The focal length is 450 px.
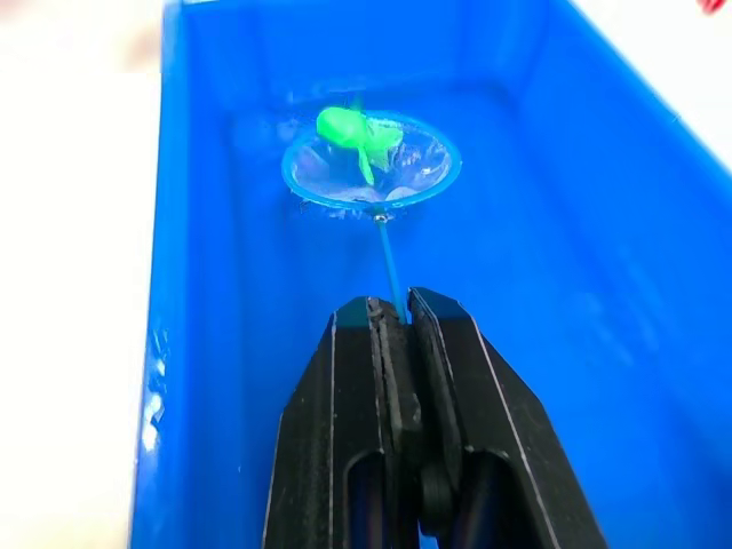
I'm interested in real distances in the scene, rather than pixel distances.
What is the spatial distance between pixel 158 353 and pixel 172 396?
0.038 feet

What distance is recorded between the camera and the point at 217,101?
250mm

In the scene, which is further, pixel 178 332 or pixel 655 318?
pixel 655 318

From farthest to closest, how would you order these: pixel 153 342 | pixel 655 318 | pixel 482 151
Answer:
pixel 482 151 → pixel 655 318 → pixel 153 342

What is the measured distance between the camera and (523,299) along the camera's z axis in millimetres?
196

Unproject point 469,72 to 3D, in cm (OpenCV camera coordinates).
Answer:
(6.3, -12.1, 27.1)

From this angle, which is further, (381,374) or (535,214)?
(535,214)

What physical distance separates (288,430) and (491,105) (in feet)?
0.825

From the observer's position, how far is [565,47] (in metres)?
0.213

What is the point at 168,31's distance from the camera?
0.658ft

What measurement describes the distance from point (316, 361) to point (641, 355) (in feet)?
0.540

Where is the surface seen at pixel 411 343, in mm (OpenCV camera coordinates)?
(7, 12, 74)

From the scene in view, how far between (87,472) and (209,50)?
0.664 feet

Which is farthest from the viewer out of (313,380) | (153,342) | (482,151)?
(482,151)

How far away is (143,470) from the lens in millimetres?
95

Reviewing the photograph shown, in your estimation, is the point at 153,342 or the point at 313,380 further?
the point at 153,342

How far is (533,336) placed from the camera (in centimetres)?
18.6

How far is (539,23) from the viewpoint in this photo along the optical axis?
0.226 m

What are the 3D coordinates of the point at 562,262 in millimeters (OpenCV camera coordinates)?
(90, -4, 205)

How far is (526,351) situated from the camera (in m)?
0.183

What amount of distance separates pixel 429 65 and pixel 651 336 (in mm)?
190

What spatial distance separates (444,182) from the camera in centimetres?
18.5

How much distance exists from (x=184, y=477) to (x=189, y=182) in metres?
0.103
